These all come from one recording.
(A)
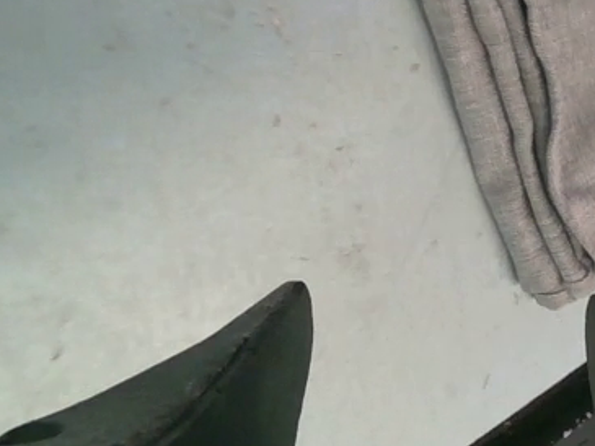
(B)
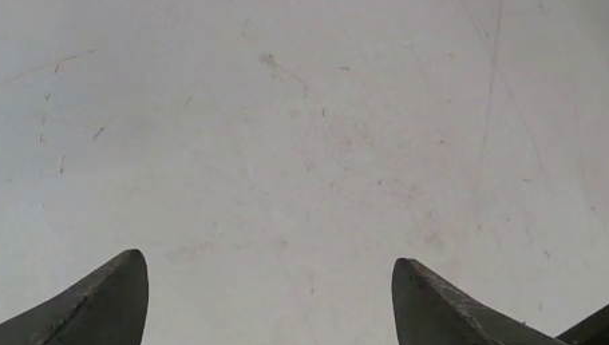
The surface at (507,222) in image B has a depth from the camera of forty-four centimetres.
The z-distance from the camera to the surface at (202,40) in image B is thirty-nine centimetres.
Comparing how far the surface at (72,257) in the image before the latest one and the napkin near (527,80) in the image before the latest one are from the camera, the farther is the napkin near (527,80) in the image before the latest one.
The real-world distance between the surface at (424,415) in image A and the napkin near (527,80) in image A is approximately fourteen centimetres.
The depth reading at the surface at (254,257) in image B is thirty-seven centimetres.
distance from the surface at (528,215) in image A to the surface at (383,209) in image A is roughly seven centimetres
